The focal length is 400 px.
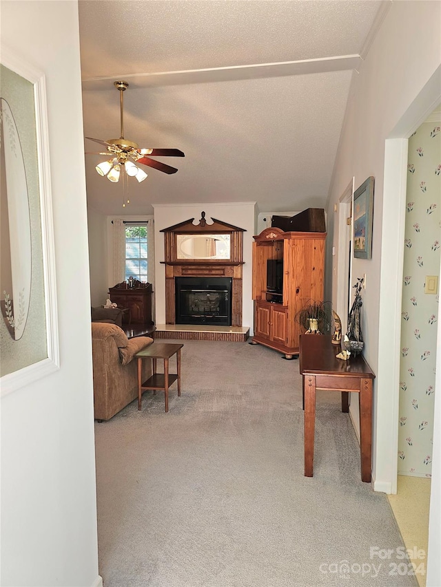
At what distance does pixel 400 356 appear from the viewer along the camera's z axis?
256 centimetres

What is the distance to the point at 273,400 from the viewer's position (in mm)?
3982

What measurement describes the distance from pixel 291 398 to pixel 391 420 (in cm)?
170

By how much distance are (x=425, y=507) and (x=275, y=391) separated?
2.09 m

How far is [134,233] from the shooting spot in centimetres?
817

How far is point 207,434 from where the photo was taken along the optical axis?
3.24m

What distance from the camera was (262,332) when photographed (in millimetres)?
6496

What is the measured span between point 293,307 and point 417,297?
128 inches

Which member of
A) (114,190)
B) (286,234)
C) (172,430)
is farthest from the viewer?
(114,190)

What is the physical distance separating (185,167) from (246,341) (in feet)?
9.84

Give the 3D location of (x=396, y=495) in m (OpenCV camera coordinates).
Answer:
(1.07, 1.22, 2.41)

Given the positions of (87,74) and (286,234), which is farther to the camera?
(286,234)

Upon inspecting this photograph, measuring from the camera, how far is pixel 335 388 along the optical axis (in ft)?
8.43

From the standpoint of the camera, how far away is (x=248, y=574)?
179 cm

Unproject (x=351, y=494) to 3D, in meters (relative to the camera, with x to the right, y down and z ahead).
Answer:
(0.80, 1.22, 2.41)

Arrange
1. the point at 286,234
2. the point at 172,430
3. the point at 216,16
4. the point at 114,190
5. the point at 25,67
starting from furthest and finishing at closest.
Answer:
the point at 114,190 → the point at 286,234 → the point at 172,430 → the point at 216,16 → the point at 25,67

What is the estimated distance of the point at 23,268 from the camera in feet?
3.97

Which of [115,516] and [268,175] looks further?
[268,175]

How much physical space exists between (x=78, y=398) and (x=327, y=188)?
19.0ft

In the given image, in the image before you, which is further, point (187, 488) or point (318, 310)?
point (318, 310)

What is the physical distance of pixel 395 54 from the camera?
219 cm

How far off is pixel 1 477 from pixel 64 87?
4.23 ft

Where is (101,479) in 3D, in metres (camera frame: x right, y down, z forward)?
(-0.77, 1.20, 2.56)
